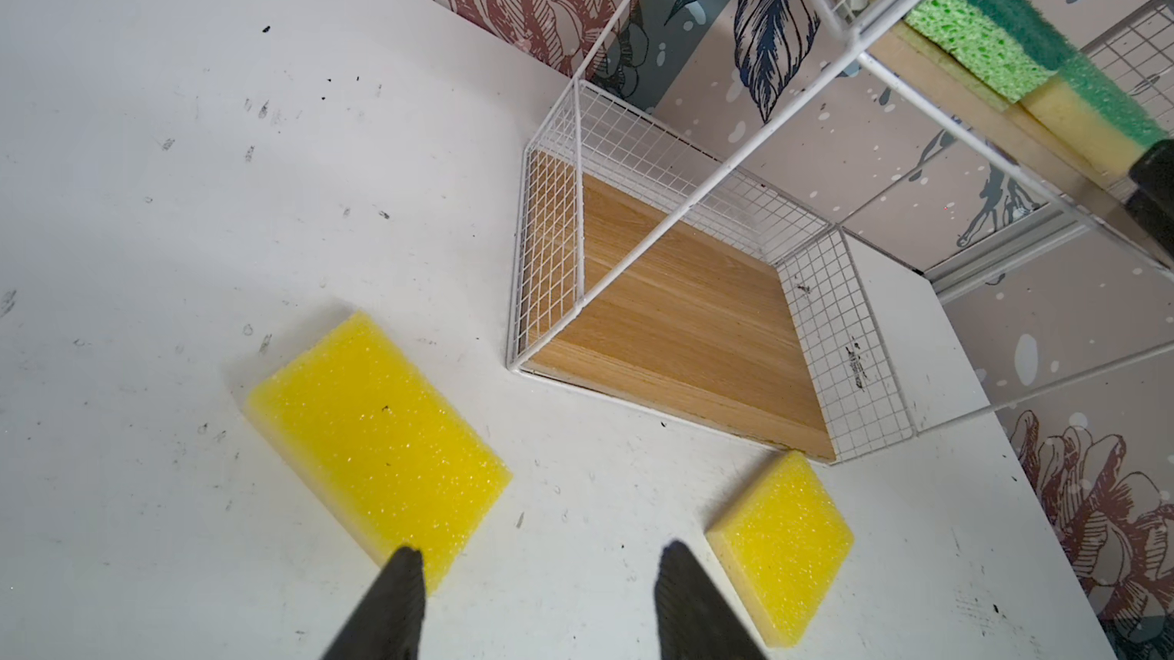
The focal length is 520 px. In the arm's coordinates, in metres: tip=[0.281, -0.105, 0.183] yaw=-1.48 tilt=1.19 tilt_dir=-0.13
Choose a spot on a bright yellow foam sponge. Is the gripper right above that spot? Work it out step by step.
Bright yellow foam sponge: pixel (374, 439)
Where the gripper would land: (321, 648)
Gap right in the picture ≈ 0.001 m
Gap up in the picture ≈ 0.075 m
Picture right, in the arm's axes = (cos(yaw), sin(yaw)) = (cos(-1.48), sin(-1.48)) = (0.091, -0.996)
Picture up, in the arm's axes = (-sin(yaw), cos(yaw)) = (0.996, 0.091)
Move = gap right × picture right + gap up × picture up = 0.001 × (0.091, -0.996) + 0.075 × (0.996, 0.091) = (0.075, 0.006) m
Target = tip + move = (0.281, -0.105) + (0.075, 0.006) = (0.356, -0.099) m
Length of the move = √(0.075² + 0.006²) = 0.075 m
Lined up (within 0.02 m)? 0.075 ≥ 0.02, so no
